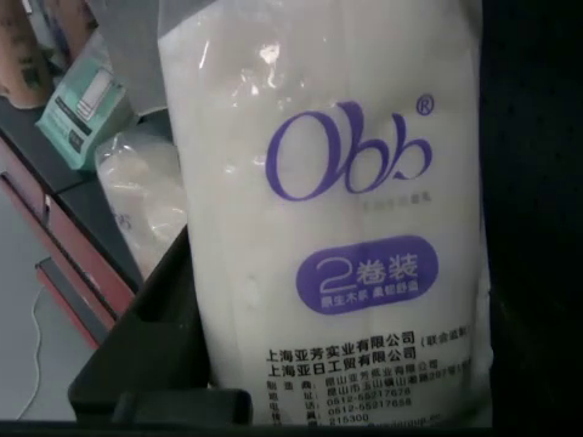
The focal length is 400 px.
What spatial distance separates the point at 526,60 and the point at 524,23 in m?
0.03

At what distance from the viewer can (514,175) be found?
0.39 metres

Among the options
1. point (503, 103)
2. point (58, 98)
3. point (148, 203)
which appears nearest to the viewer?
point (148, 203)

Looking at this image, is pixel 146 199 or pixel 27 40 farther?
pixel 27 40

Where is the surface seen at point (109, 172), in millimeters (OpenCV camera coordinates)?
(-144, -36, 318)

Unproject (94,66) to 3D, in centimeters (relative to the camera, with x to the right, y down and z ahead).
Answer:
(-30.4, -23.6, 61.5)

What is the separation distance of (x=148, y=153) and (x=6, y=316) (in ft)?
5.07

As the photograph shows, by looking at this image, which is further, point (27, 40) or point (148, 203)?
point (27, 40)

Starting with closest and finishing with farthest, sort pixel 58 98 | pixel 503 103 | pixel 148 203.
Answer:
pixel 148 203 < pixel 503 103 < pixel 58 98

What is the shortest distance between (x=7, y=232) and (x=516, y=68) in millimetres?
2068

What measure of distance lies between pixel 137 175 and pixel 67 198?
316mm

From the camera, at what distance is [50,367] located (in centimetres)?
132.8

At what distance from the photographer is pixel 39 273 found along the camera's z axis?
57.45 inches

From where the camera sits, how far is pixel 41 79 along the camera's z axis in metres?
0.72

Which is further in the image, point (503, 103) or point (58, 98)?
point (58, 98)

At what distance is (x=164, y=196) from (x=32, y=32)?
1.980ft

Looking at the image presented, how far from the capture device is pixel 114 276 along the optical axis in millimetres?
454

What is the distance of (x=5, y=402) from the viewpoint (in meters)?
1.25

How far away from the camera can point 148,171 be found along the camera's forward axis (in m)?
0.30

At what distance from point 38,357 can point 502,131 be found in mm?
1551

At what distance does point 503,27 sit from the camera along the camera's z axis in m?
0.34

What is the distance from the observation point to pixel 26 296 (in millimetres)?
1537

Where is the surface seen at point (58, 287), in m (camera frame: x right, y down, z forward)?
(-0.808, 0.240, 1.392)
